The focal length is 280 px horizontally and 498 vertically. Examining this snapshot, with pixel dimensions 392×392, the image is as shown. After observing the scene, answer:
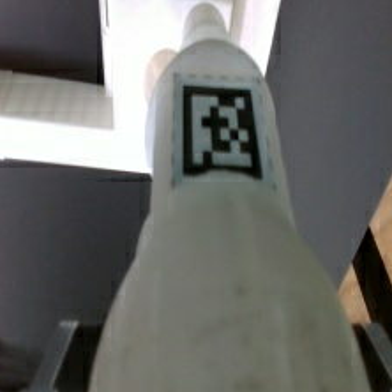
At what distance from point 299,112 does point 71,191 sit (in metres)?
0.202

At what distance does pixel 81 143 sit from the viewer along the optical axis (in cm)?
19.1

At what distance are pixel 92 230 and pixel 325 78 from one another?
0.222m

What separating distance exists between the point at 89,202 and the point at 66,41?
3.53 inches

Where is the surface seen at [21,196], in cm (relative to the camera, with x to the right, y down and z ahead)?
(-15.3, 0.0, 24.8)

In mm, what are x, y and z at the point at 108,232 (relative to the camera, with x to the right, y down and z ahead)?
(-86, 20, 274)

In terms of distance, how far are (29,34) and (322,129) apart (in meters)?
0.232

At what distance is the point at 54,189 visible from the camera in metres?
0.248

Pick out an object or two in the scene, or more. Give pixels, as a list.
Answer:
- bulb (219, 228)

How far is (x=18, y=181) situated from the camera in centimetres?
24.1

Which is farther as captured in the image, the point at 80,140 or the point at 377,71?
the point at 377,71

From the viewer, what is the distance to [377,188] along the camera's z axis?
28.1cm

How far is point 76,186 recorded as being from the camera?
0.813 feet

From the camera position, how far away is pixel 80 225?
0.268 m

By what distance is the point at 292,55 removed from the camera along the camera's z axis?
21.3 cm

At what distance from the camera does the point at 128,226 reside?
0.897ft

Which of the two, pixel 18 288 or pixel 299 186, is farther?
pixel 18 288

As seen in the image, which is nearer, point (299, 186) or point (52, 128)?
point (52, 128)
